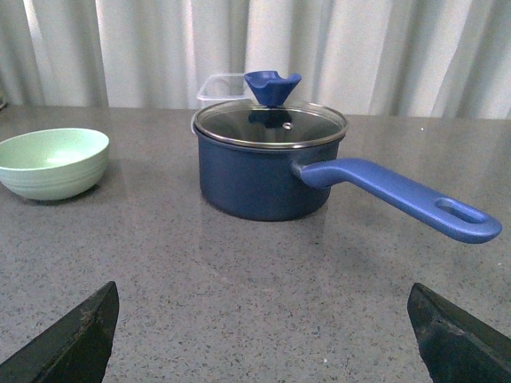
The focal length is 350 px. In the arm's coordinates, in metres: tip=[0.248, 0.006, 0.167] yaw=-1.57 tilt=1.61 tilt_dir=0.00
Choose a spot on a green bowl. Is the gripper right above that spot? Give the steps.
Green bowl: at (56, 172)
Going straight down, the gripper lands: below the image
Gap right in the image ≈ -0.195 m
Gap up in the image ≈ 0.273 m
Image right, in the arm's axes = (cos(yaw), sin(yaw)) = (cos(-1.57), sin(-1.57)) = (0.001, -1.000)
Image up, in the arm's axes = (-sin(yaw), cos(yaw)) = (1.000, 0.001)
Move = gap right · image right + gap up · image up = -0.195 · (0.001, -1.000) + 0.273 · (1.000, 0.001) = (0.273, 0.195) m
New position = tip + move = (0.248, 0.006) + (0.273, 0.195) = (0.521, 0.201) m
Length of the move = √(0.273² + 0.195²) = 0.335 m
Lined up (within 0.02 m)? 0.335 ≥ 0.02, so no
